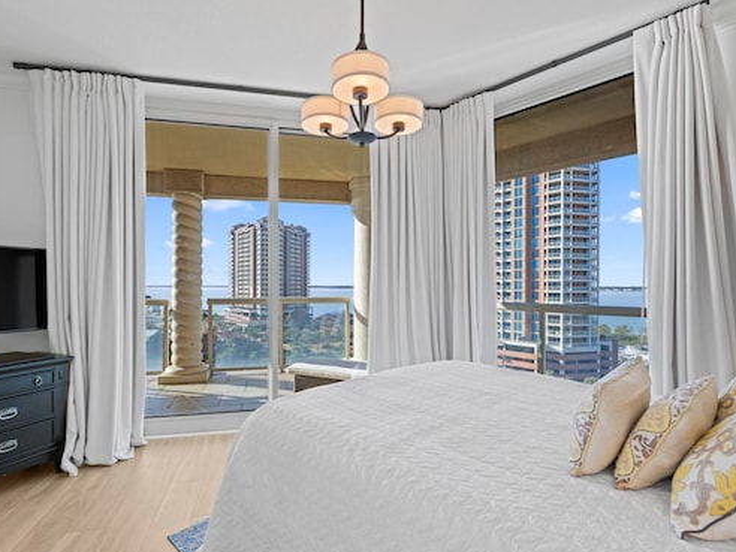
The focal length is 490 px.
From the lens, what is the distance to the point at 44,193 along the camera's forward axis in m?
3.10

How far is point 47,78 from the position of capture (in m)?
3.06

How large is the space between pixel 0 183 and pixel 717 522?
3.93m

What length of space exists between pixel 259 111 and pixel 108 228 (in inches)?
58.9

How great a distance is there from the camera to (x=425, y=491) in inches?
45.5

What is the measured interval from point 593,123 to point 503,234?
3.36ft

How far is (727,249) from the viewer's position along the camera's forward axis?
2.59 m

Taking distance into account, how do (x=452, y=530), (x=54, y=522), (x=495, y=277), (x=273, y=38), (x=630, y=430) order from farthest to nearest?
(x=495, y=277) → (x=273, y=38) → (x=54, y=522) → (x=630, y=430) → (x=452, y=530)

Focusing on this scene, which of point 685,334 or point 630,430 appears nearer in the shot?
point 630,430

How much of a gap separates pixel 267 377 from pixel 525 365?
6.84 feet

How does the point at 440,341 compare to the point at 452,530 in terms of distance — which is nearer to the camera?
the point at 452,530

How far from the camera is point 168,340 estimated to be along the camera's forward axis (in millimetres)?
3839

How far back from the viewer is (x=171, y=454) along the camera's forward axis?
3.23 m

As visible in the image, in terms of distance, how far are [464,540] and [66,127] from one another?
3.38 m

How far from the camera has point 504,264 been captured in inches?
162

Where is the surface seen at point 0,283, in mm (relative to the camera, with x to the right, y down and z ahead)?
(-2189, 45, 2808)

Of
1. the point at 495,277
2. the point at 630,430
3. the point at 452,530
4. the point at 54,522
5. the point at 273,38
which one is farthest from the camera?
the point at 495,277

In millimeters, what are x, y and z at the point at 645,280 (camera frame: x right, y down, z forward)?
(1677, 30, 3086)

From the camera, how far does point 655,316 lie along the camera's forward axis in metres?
2.74

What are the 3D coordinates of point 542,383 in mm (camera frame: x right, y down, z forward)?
(762, 475, 2204)

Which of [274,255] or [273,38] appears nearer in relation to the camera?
[273,38]

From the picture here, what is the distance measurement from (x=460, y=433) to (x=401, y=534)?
49 centimetres

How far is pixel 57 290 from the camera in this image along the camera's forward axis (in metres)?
3.05
